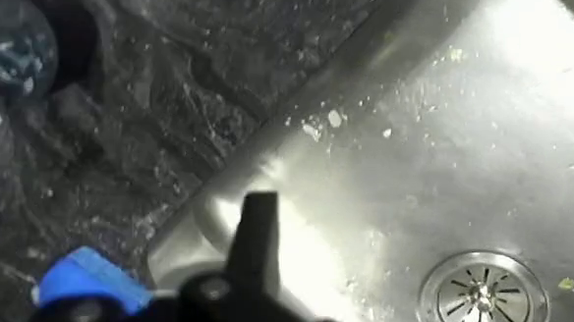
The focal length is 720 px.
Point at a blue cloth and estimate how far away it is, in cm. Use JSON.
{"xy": [83, 276], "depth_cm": 52.5}
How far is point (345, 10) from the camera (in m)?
0.451
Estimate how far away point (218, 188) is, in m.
0.498
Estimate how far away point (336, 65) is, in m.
0.451
